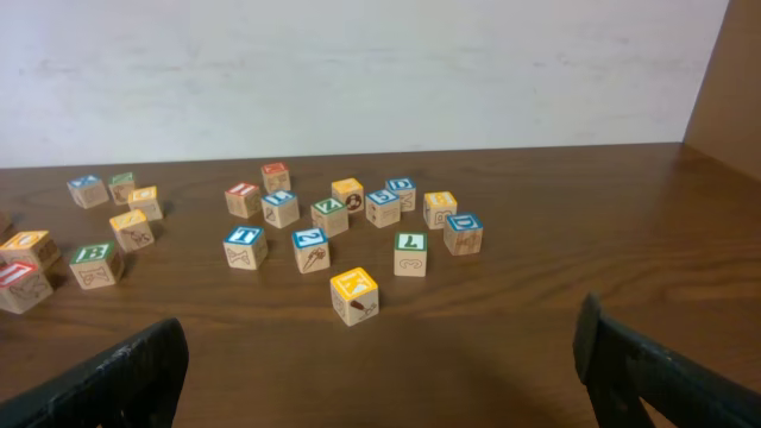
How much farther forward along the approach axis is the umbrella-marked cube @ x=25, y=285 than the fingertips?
0.199 m or so.

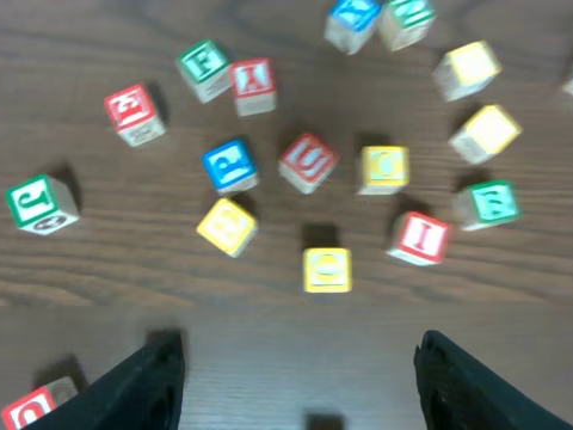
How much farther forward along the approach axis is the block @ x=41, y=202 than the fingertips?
0.172 m or so.

